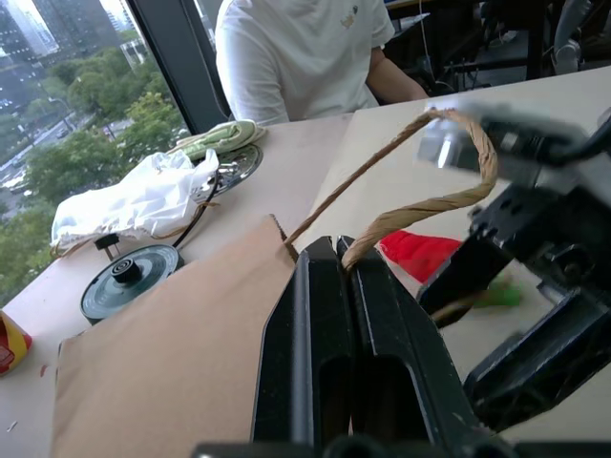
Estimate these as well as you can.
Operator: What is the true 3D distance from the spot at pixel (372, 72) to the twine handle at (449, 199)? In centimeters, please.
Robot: 96.3
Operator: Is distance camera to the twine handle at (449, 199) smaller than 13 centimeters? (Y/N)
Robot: Y
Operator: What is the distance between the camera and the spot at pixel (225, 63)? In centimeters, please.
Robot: 82.7
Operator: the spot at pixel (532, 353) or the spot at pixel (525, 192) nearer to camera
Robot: spot at pixel (532, 353)
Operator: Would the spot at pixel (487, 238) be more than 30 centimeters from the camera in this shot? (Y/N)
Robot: N
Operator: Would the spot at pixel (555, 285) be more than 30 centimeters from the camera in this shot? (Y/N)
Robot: N
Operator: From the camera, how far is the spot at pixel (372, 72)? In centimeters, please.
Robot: 94.8
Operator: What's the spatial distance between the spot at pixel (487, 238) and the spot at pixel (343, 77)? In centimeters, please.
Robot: 80.2
